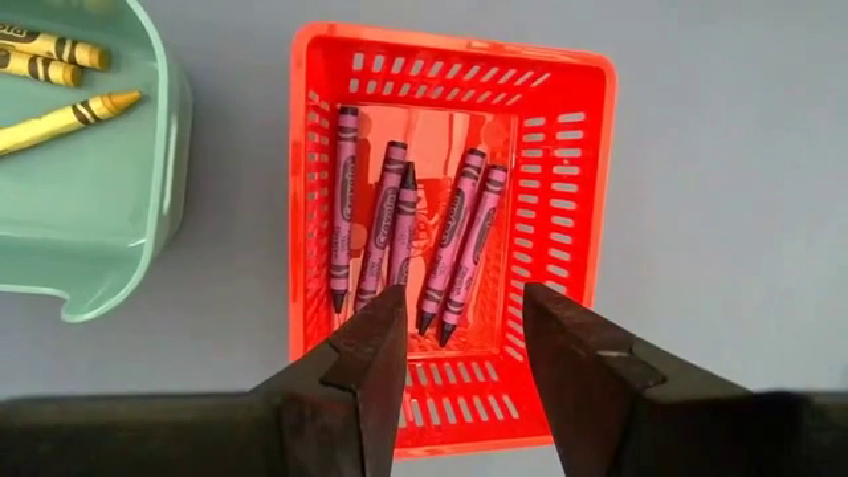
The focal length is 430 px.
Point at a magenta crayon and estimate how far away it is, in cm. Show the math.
Pixel: (464, 196)
Edge pixels: (422, 334), (477, 150)
Size in pixels = √((477 - 422)² + (334 - 150)²) = 192 px
Real size ≈ 9.1 cm
Depth = focal length × real size / size in pixels = 430 × 9.1 / 192 = 20.4 cm
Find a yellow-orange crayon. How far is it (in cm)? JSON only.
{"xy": [48, 70], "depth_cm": 15.7}
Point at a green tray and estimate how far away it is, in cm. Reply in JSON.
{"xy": [93, 186], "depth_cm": 17.3}
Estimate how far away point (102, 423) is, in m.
0.035
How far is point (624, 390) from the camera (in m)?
0.062
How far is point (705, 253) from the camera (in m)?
0.246
